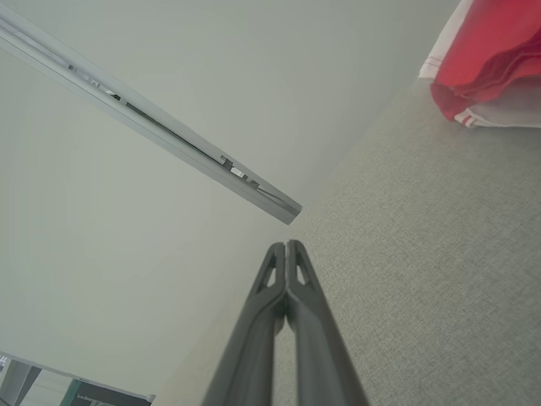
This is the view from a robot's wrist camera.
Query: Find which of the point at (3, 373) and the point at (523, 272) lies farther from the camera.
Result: point at (3, 373)
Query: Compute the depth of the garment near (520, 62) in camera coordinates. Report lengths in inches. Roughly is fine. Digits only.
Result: 6
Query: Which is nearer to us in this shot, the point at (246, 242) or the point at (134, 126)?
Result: point at (134, 126)
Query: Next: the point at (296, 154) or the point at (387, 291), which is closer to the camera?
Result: point at (387, 291)
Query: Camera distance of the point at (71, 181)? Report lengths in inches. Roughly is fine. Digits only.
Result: 25
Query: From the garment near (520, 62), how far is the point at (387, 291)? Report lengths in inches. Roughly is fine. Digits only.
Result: 7
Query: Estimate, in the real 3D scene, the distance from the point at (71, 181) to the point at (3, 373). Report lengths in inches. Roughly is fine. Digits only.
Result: 39
